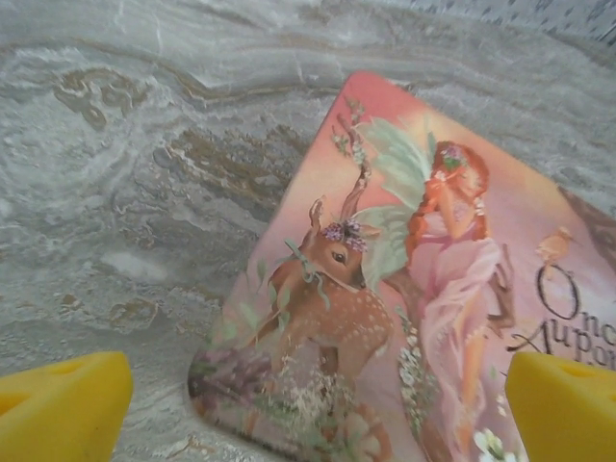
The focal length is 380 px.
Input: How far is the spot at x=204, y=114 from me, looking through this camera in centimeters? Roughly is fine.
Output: 26
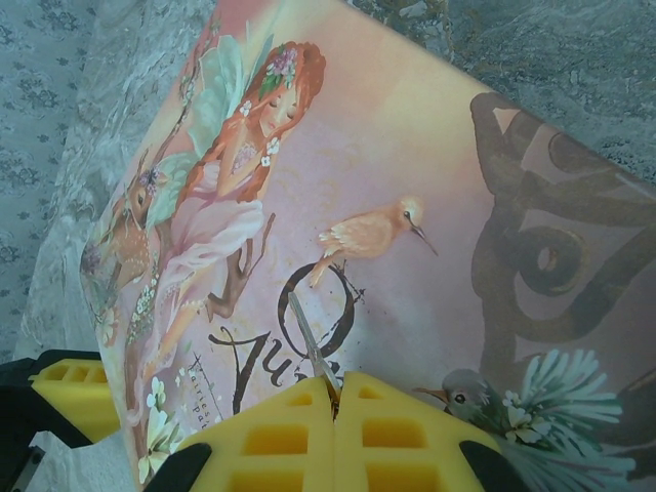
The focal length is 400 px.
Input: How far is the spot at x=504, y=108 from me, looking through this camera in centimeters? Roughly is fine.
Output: 9
